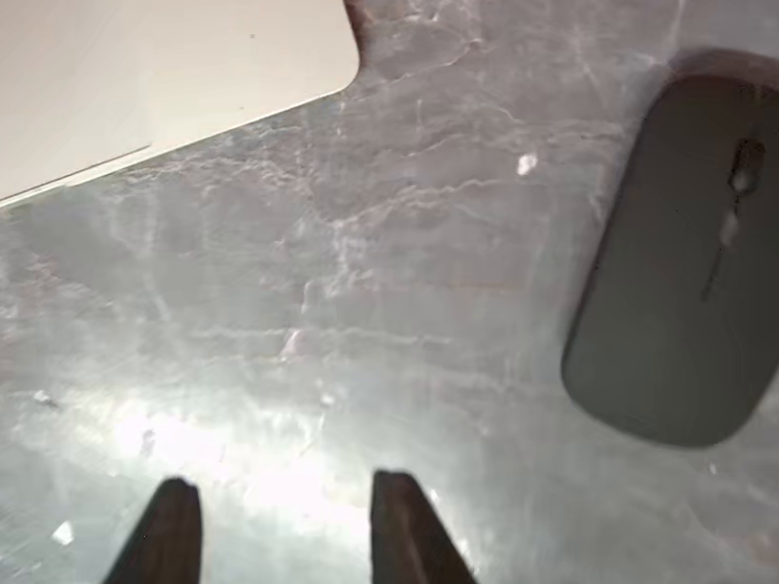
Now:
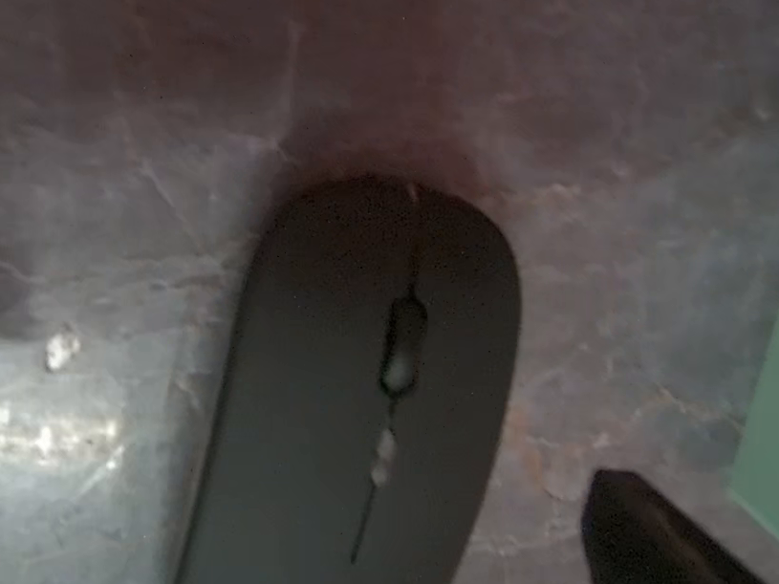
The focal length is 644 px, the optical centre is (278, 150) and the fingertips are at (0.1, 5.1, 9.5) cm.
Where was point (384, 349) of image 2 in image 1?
[732, 164]
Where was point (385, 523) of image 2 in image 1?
[729, 282]
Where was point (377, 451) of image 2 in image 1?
[724, 224]
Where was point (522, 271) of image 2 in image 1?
out of view
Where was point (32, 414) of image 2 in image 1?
[504, 199]
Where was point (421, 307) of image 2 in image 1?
[761, 145]
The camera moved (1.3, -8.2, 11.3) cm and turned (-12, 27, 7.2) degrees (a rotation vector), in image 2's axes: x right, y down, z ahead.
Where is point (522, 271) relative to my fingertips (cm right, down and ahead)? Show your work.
Match in image 1: out of view, so can't triangulate
Depth ≈ 14.1 cm
Right of the camera ≈ 5.3 cm
Down from the camera ≈ 2.5 cm
Offset = (right, down, depth) - fingertips = (5.3, 2.5, 14.1) - (0.1, 5.1, 9.5) = (5.2, -2.6, 4.6) cm
Is that point where the fingertips would close? no
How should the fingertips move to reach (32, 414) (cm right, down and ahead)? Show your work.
Match in image 1: (504, 199)
Lens distortion: small
With the camera's turn undone = (504, 199) rotated by (12, -27, -7.2) degrees = (187, 54)
Shift in y = 54 - 414 = -360 px
Pixels from centre = 54 - 150 = -96 px
Depth = (focal length · move down - pixels from centre · move ahead) / shift = (644 · (-8.2) - (-96) · 11.3) / (-360) = (-5280.8 - (-1084.8)) / (-360) = -4196 / (-360) = 11.7 cm
Right of the camera ≈ -4.5 cm
Down from the camera ≈ 4.5 cm
Offset = (right, down, depth) - fingertips = (-4.5, 4.5, 11.7) - (0.1, 5.1, 9.5) = (-4.6, -0.6, 2.2) cm
Is that point where the fingertips would close? no
